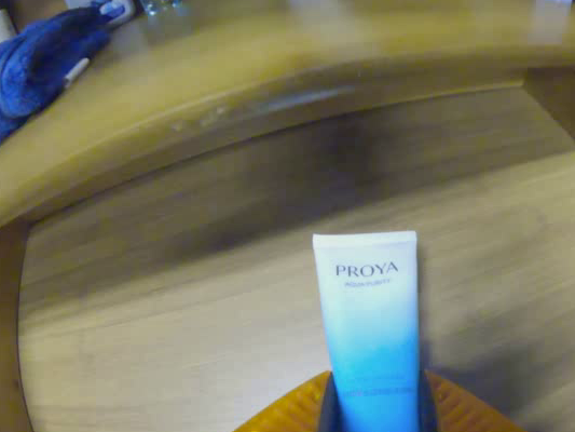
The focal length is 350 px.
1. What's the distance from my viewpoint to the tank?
No tank in view
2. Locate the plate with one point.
Not in view
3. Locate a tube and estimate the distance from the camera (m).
370,329, 0.115 m
